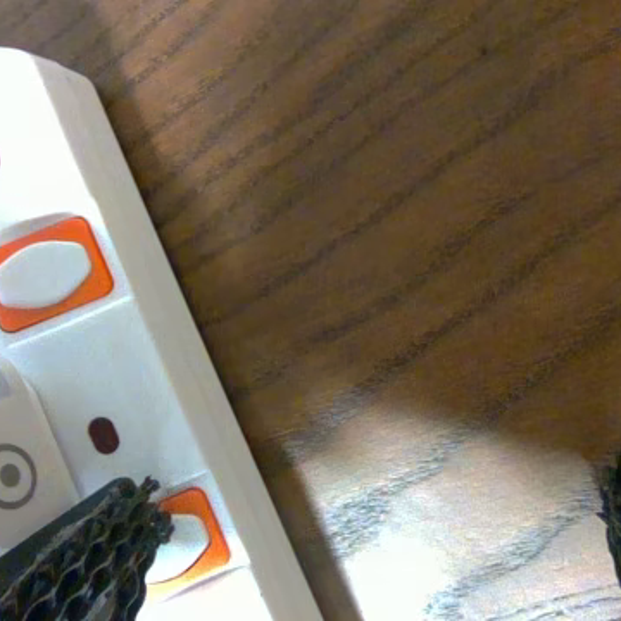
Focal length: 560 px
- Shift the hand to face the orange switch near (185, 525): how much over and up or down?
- 3.1 centimetres left, then 0.8 centimetres down
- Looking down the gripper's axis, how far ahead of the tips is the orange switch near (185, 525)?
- ~0.5 centimetres
